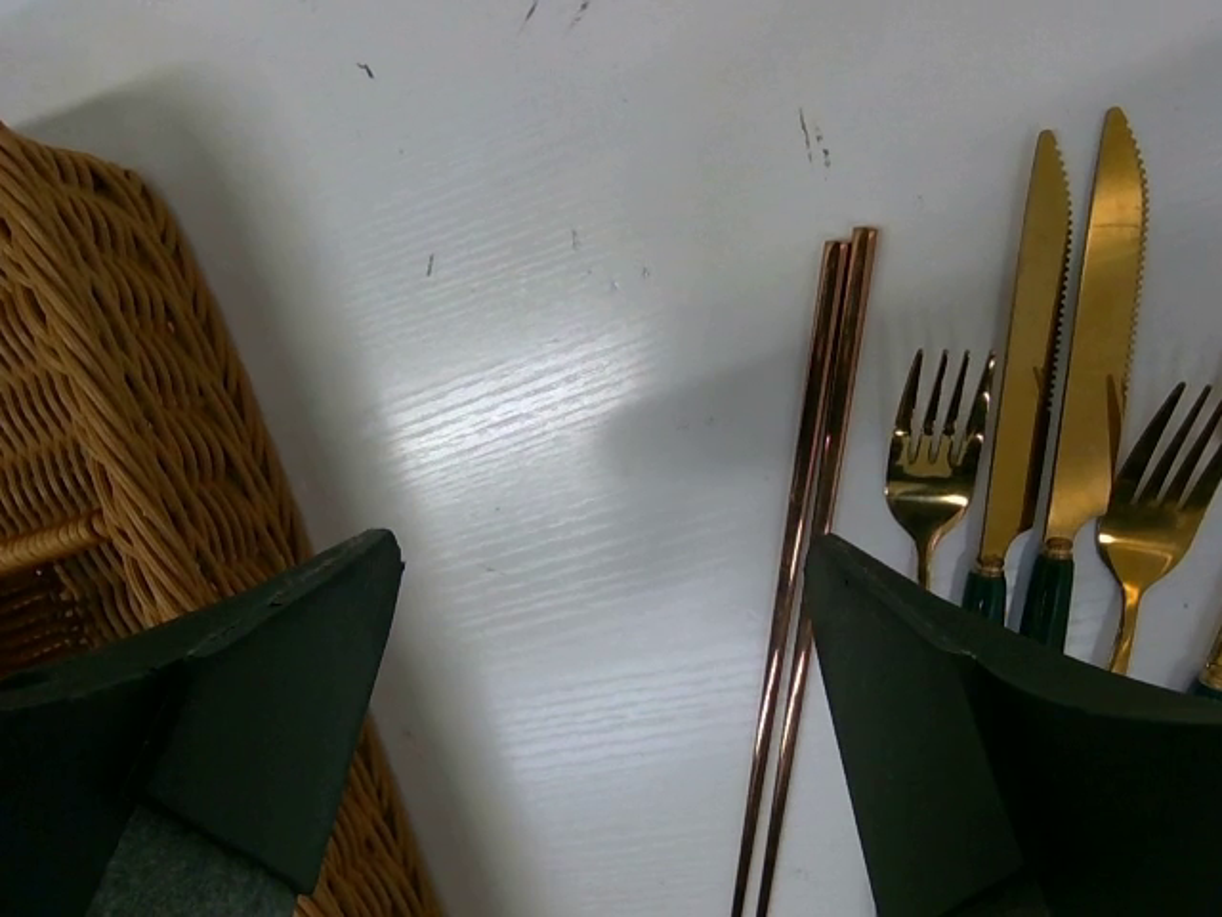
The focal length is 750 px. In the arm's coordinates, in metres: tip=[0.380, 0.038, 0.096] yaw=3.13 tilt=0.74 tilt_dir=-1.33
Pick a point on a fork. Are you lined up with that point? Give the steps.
Fork: at (930, 469)
Spot straight below the gripper: (669, 474)
Error right in the image ≈ 0.074 m
Error up in the image ≈ 0.005 m
Image right, in the arm's axes = (cos(yaw), sin(yaw)) = (cos(3.13), sin(3.13)) = (-1.000, 0.012)
Image up, in the arm's axes = (-sin(yaw), cos(yaw)) = (-0.012, -1.000)
Move = error right × image right + error up × image up = 0.074 × (-1.000, 0.012) + 0.005 × (-0.012, -1.000) = (-0.074, -0.004) m
New position = tip + move = (0.380, 0.038) + (-0.074, -0.004) = (0.306, 0.034) m
Length of the move = √((-0.074)² + (-0.004)²) = 0.074 m
Lined up (within 0.02 m)? 0.074 ≥ 0.02, so no
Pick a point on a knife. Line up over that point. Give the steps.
Knife: at (1110, 287)
Spot straight below the gripper: (669, 474)
Error right in the image ≈ 0.115 m
Error up in the image ≈ 0.054 m
Image right, in the arm's axes = (cos(yaw), sin(yaw)) = (cos(3.13), sin(3.13)) = (-1.000, 0.012)
Image up, in the arm's axes = (-sin(yaw), cos(yaw)) = (-0.012, -1.000)
Move = error right × image right + error up × image up = 0.115 × (-1.000, 0.012) + 0.054 × (-0.012, -1.000) = (-0.116, -0.053) m
New position = tip + move = (0.380, 0.038) + (-0.116, -0.053) = (0.264, -0.015) m
Length of the move = √((-0.116)² + (-0.053)²) = 0.128 m
Lined up to begin with (within 0.02 m)? 0.128 ≥ 0.02, so no
